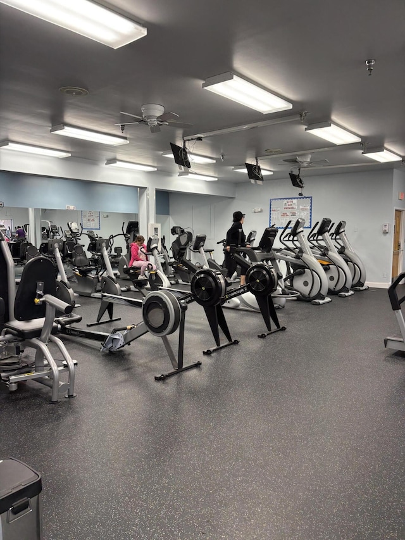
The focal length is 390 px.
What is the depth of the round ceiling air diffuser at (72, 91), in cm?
424.6
